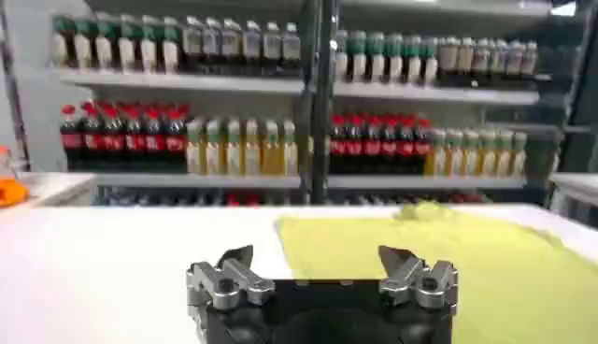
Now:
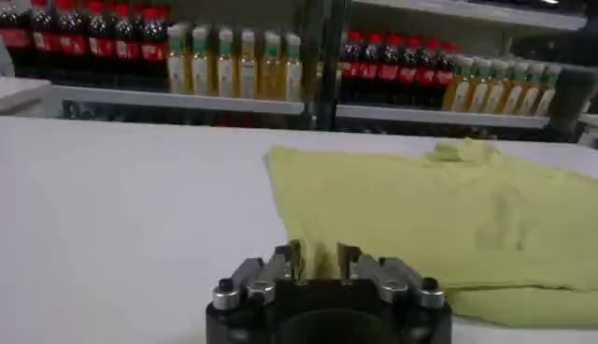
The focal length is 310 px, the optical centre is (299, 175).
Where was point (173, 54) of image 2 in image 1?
[191, 145]
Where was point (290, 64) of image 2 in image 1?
[287, 146]
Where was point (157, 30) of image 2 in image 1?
[179, 126]
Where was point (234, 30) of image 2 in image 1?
[241, 121]
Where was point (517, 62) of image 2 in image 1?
[485, 132]
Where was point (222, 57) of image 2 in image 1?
[231, 144]
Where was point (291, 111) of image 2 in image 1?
[289, 185]
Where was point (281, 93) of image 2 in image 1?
[281, 171]
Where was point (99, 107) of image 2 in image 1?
[128, 188]
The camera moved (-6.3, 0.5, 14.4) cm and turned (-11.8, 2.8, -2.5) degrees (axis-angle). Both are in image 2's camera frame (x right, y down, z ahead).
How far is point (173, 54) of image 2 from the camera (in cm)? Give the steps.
Match in image 1: (191, 145)
Lens distortion: small
Without the rotation = (191, 145) rotated by (11.8, -2.8, 2.5) degrees = (171, 72)
Parallax in y = 72 - 54 = 18 px
Pixels from centre = 72 - 175 = -103 px
Depth = (focal length · move down - pixels from centre · move ahead) / parallax = (310 · 0.5 - (-103) · 14.4) / 18 = (155 - (-1483.2)) / 18 = 1638.2 / 18 = 91.0 cm
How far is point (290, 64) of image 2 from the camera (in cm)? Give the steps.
Match in image 1: (287, 146)
Lens distortion: small
Without the rotation = (287, 146) rotated by (11.8, -2.8, 2.5) degrees = (274, 78)
Parallax in x = 274 - 290 = -16 px
Pixels from centre = 274 - 299 = -25 px
Depth = (focal length · move right - pixels from centre · move ahead) / parallax = (310 · (-6.3) - (-25) · 14.4) / (-16) = (-1953 - (-360)) / (-16) = -1593 / (-16) = 99.6 cm
